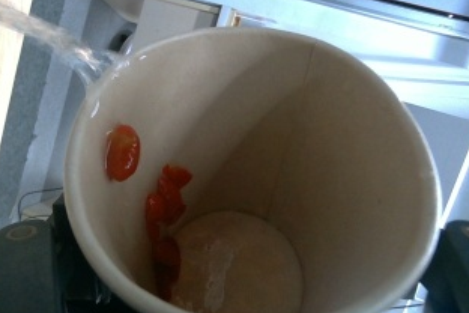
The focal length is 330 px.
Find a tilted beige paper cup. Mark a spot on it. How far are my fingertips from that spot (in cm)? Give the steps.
Where the fingertips would meet: at (226, 164), depth ~ 11.2 cm
Tilted beige paper cup: at (250, 176), depth ~ 16.2 cm
Forward = object depth - fingertip depth = 16.2 - 11.2 = 5.0 cm
Right of the fingertips ~ 1.6 cm
Down from the fingertips ~ 0.9 cm
Distance = sqrt(forward**2 + right**2 + down**2) = sqrt(5.0**2 + 1.6**2 + 0.9**2) = 5.3 cm
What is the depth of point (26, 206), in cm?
159.1
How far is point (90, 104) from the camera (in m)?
0.081
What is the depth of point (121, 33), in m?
2.011
